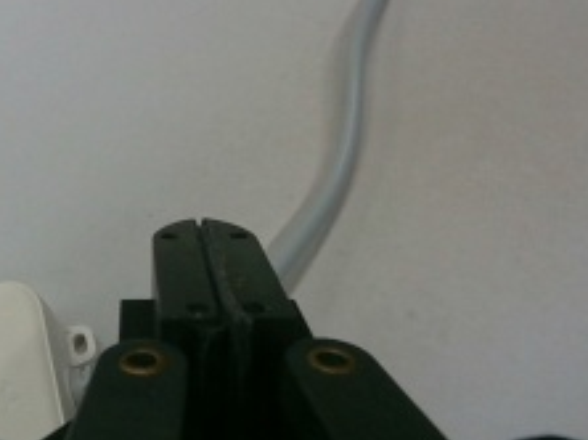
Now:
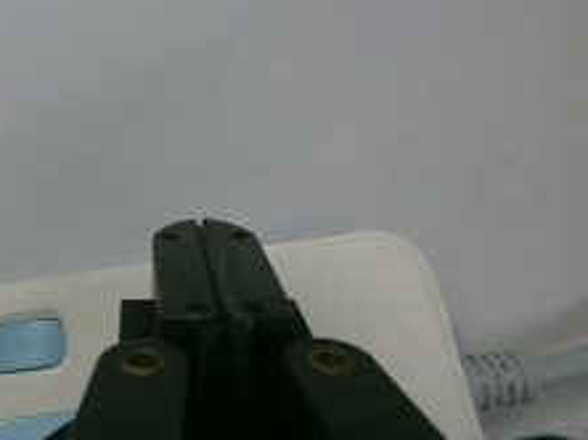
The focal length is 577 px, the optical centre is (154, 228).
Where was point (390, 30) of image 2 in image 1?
[76, 130]
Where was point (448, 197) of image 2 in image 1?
[110, 250]
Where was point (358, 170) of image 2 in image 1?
[45, 240]
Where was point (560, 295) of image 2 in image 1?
hidden
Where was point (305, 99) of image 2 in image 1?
[9, 191]
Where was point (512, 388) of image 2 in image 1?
hidden
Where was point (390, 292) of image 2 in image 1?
[15, 326]
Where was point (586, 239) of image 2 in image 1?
hidden
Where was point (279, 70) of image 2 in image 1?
out of view
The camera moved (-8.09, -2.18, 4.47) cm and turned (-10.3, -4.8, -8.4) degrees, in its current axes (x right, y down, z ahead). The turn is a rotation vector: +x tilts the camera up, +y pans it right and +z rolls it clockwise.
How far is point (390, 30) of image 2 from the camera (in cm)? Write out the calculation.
In image 1: (76, 130)
Lens distortion: small
Without the rotation = (76, 130) rotated by (10.3, 4.8, 8.4) degrees = (146, 13)
Parallax in x = 146 - 390 = -244 px
Pixels from centre = 146 - 154 = -8 px
Depth = (focal length × move right - pixels from centre × move ahead) / parallax = (577 × (-8.09) - (-8) × 4.47) / (-244) = (-4667.93 - (-35.76)) / (-244) = -4632.17 / (-244) = 19.0 cm
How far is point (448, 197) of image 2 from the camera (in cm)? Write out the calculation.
In image 1: (110, 250)
Lens distortion: small
Without the rotation = (110, 250) rotated by (10.3, 4.8, 8.4) degrees = (163, 143)
Parallax in x = 163 - 448 = -285 px
Pixels from centre = 163 - 154 = 9 px
Depth = (focal length × move right - pixels from centre × move ahead) / parallax = (577 × (-8.09) - 9 × 4.47) / (-285) = (-4667.93 - 40.23) / (-285) = -4708.16 / (-285) = 16.5 cm
